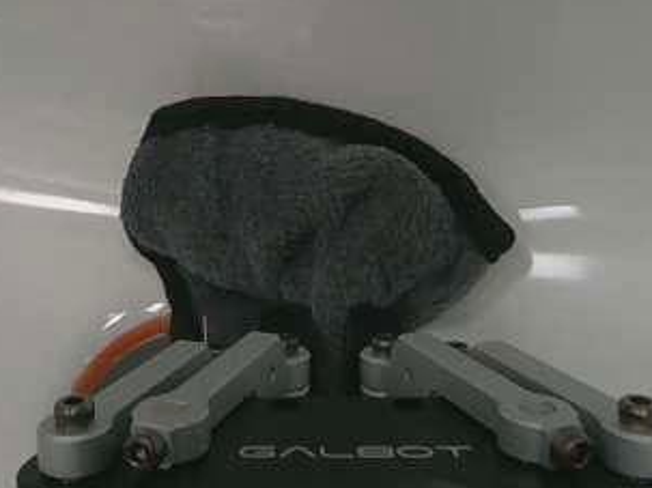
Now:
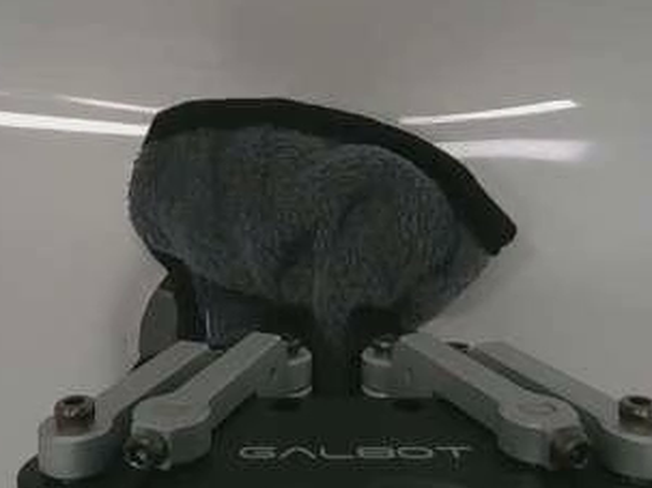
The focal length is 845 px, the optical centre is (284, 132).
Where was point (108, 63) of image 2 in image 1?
[73, 137]
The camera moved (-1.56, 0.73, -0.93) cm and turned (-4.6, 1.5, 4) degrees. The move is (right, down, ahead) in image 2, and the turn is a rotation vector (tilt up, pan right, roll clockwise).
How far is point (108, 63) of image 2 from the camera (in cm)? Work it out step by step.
Match in image 1: (73, 137)
Lens distortion: small
Without the rotation = (73, 137) rotated by (4.6, -1.5, -4) degrees = (47, 85)
Parallax in x = 47 − 108 = -61 px
Pixels from centre = 47 − 284 = -237 px
Depth = (focal length × move right − pixels from centre × move ahead) ÷ parallax = (845 × (-1.56) − (-237) × (-0.93)) ÷ (-61) = (-1318.2 − 220.41) ÷ (-61) = -1538.61 ÷ (-61) = 25.2 cm
